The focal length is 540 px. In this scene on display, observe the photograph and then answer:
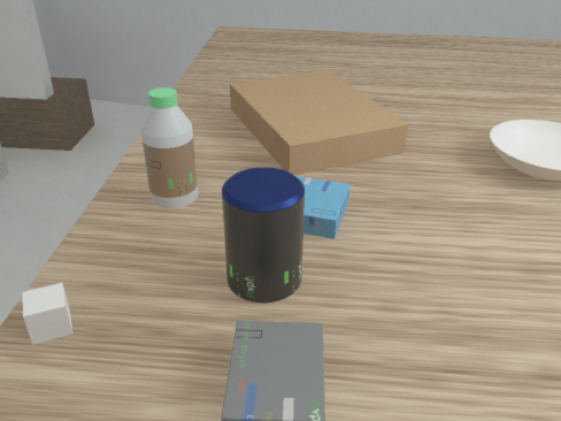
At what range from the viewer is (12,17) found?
8.167ft

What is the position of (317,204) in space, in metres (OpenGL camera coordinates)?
(0.042, 0.007, -0.609)

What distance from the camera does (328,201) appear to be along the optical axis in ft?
2.01

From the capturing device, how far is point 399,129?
748 mm

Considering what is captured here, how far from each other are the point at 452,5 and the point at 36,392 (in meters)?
2.64

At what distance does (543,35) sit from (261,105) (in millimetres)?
2267

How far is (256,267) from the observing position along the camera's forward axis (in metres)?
0.48

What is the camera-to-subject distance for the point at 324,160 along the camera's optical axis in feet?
2.38

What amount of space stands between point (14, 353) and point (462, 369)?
0.37 meters

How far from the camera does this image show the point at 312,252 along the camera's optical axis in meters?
0.58

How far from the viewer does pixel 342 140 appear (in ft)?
2.36

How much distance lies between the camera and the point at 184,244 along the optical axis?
1.931ft

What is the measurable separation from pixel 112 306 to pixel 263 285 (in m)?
0.14

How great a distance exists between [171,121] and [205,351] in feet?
0.86

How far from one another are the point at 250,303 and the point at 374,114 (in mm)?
386

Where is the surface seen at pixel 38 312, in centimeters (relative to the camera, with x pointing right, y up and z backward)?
(-20.1, -8.4, -45.5)

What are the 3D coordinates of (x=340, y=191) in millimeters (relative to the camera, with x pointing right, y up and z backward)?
(71, 22, -633)

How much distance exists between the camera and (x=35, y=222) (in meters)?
2.29
